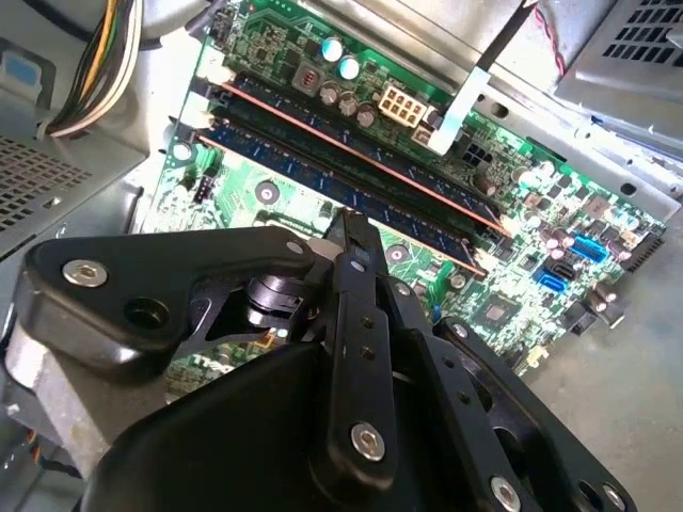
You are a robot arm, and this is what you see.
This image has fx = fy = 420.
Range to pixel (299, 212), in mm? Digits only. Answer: 214
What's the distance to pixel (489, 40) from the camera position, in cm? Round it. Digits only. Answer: 19
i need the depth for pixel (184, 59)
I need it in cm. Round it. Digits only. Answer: 18
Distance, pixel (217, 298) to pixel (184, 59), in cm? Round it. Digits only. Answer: 13
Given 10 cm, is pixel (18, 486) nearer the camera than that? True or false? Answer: False.
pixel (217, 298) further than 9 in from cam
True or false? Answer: False.
